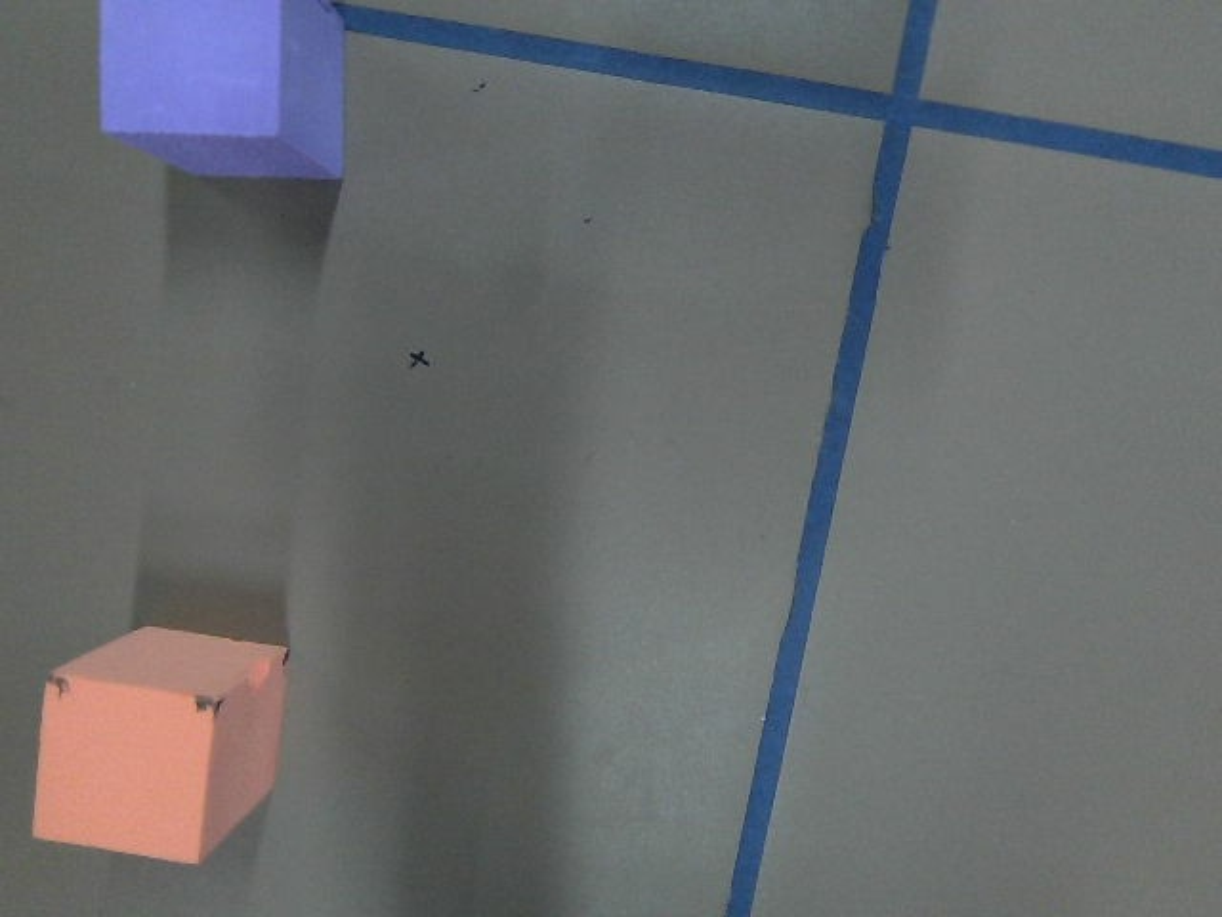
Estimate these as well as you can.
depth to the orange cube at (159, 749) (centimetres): 29.7
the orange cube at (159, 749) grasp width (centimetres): 8.6
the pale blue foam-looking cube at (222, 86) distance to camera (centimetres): 28.2
